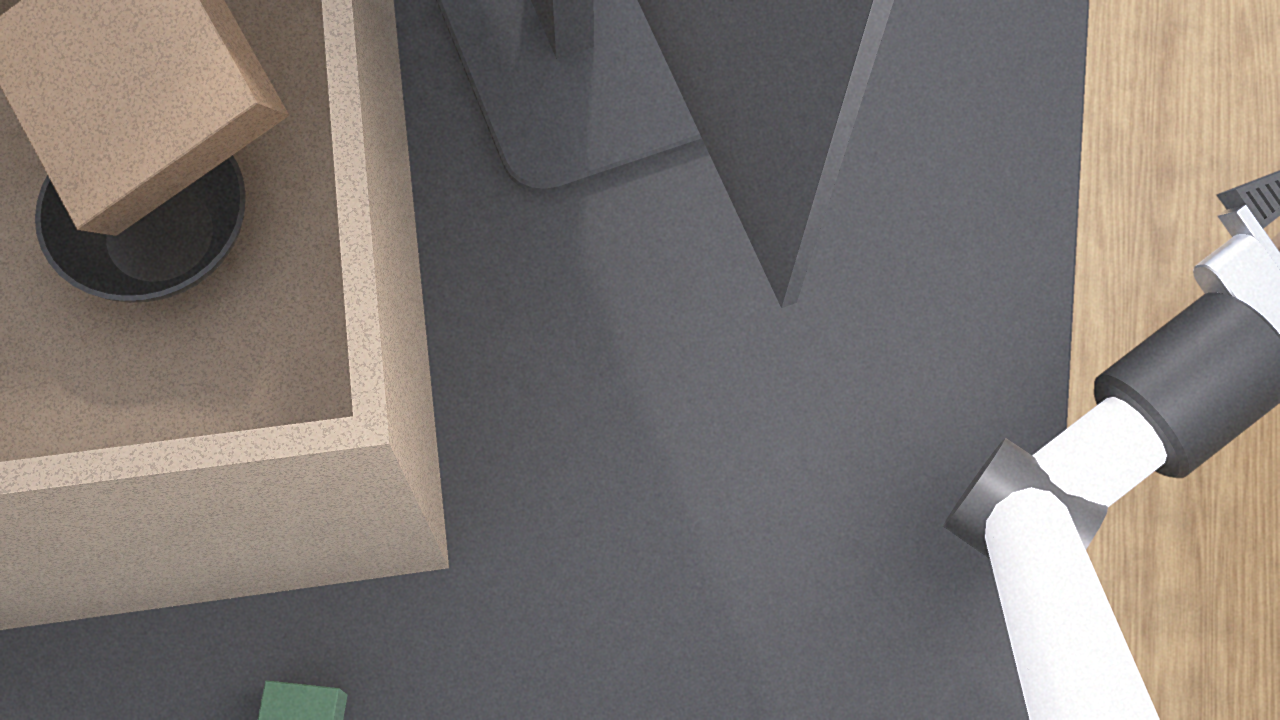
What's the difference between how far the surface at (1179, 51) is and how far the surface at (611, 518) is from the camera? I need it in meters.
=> 1.239 metres
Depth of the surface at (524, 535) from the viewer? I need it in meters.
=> 0.752 metres
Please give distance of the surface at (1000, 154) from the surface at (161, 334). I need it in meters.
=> 0.509 metres
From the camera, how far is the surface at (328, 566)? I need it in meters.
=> 0.703 metres
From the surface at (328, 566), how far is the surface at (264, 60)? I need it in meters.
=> 0.335 metres
